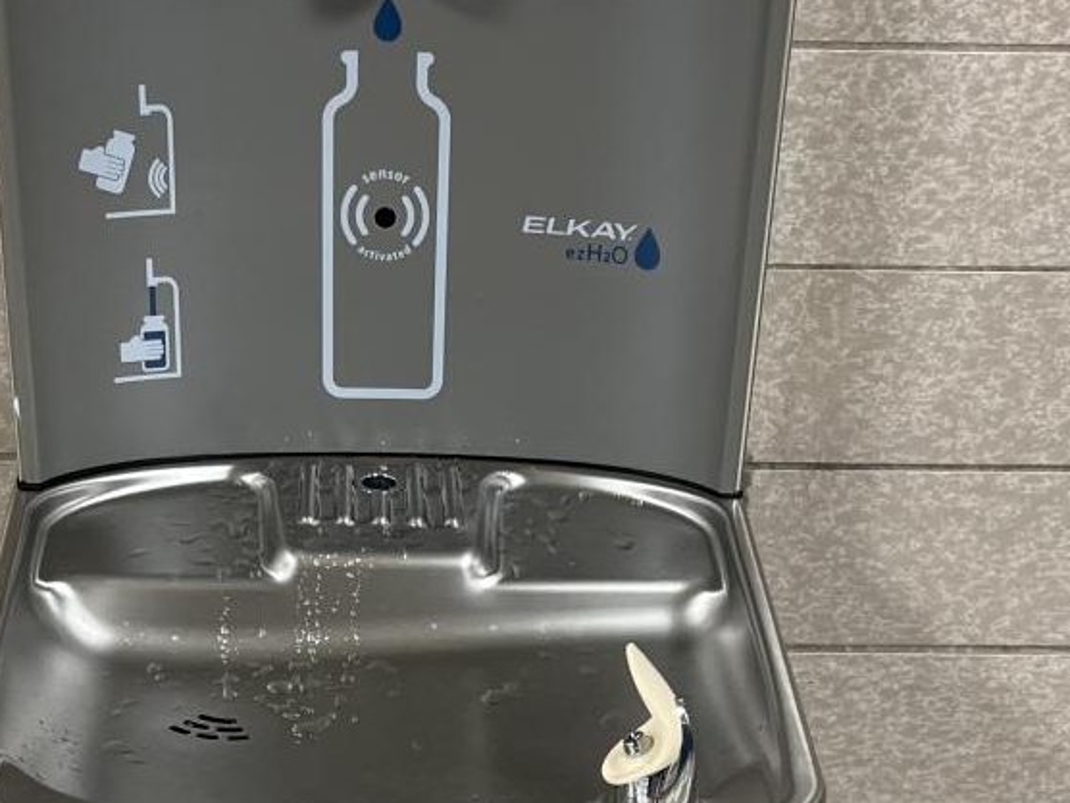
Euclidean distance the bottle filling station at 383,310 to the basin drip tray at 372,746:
25 cm
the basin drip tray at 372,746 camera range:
161 cm
